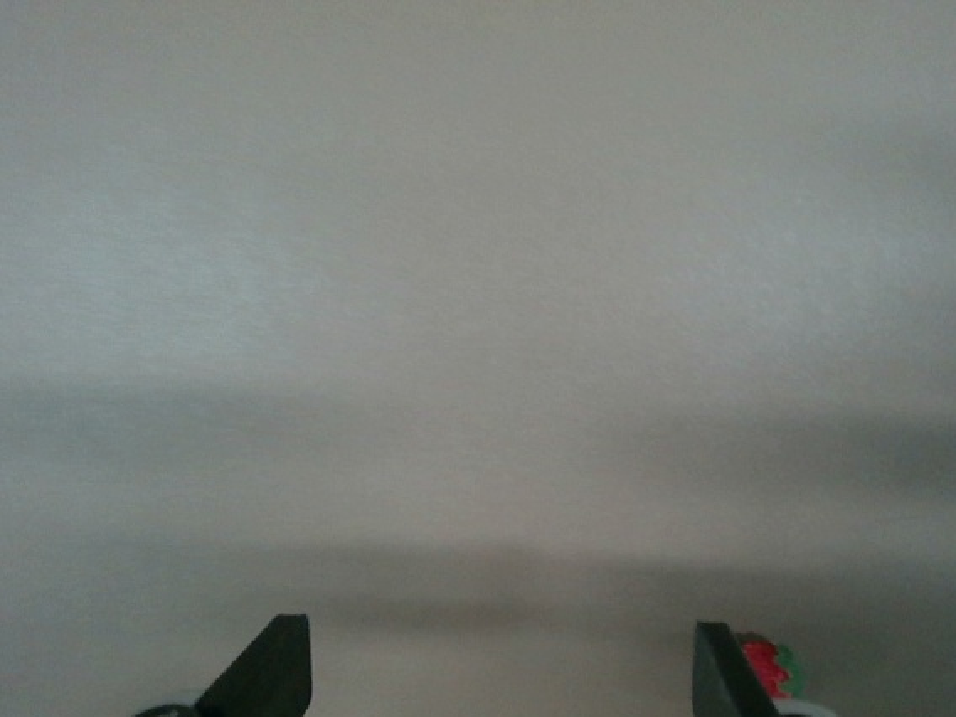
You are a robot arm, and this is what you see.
(1) teleop check: sideways distance from claw to the berry seen at column 773, row 665?
A) 101 mm to the left B) 101 mm to the right
Solution: B
(2) How far must you still advance to be level with the berry seen at column 773, row 665?
A) 227 mm B) 142 mm C) 89 mm
Solution: C
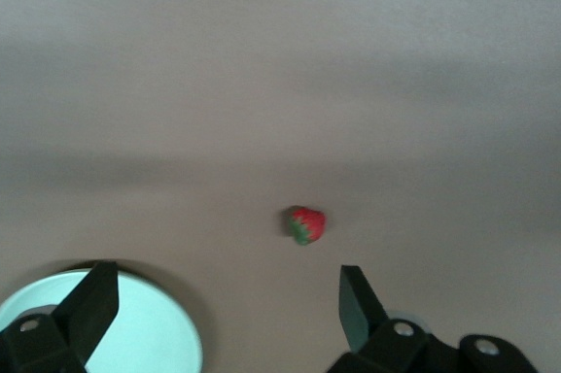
(3) teleop check: sideways distance from claw to the pale mint-green round plate seen at column 148, row 344?
A) 96 mm to the right B) 96 mm to the left
Solution: B
(4) How far must you still advance to be level with the pale mint-green round plate seen at column 148, row 344?
A) 201 mm B) 83 mm C) 129 mm
Solution: A
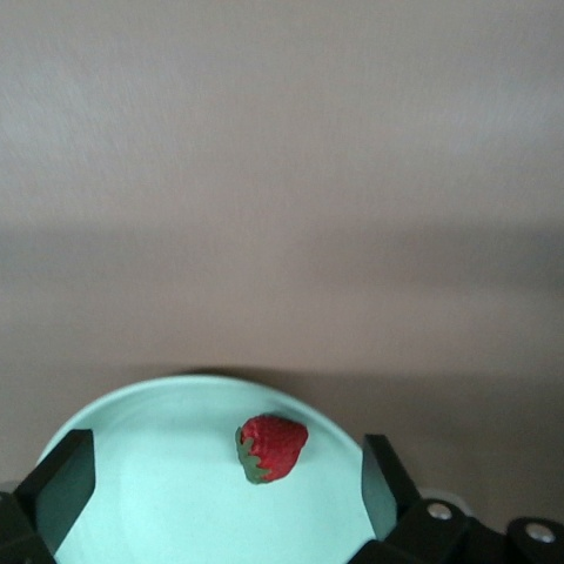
(5) teleop check: sideways distance from claw to the smooth plate seen at column 149, row 495?
A) 51 mm to the left B) 51 mm to the right
Solution: A
(6) How far must you still advance to be level with the green leafy cap seen at column 250, row 465?
A) 45 mm B) 96 mm C) 30 mm D) 66 mm
Solution: A
